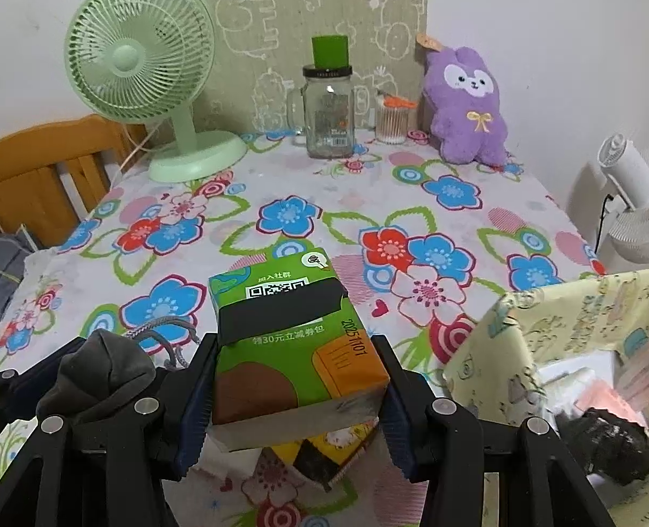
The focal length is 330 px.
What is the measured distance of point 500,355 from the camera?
0.460 ft

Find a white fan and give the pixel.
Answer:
(647,208)

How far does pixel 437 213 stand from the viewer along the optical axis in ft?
1.225

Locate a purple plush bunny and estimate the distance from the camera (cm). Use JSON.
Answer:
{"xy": [467, 106], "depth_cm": 43.5}

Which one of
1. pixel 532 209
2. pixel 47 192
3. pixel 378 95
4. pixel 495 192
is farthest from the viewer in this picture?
pixel 47 192

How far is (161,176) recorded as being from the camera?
1.508ft

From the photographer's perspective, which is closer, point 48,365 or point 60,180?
point 48,365

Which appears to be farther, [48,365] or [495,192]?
[495,192]

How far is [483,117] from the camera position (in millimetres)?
435

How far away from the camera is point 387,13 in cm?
43.9

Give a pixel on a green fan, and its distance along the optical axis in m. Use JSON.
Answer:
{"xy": [148, 80], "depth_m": 0.315}

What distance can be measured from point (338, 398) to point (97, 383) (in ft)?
0.264

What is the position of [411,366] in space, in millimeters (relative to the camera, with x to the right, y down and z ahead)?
(66, 76, 232)

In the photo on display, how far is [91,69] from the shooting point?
0.947 ft

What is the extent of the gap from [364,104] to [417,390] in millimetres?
576

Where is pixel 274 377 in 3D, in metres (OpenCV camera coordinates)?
(-0.014, 0.032, 0.089)

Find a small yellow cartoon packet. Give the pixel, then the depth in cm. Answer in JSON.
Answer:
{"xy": [325, 455], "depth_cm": 16.5}

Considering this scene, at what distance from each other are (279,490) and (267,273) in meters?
0.142

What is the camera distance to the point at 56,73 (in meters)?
0.445

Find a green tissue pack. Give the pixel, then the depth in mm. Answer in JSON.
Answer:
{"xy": [293, 342], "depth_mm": 98}

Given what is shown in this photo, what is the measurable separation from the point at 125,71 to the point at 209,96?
0.845 ft

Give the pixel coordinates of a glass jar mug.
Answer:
(329, 112)

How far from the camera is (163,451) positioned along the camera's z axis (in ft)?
0.200
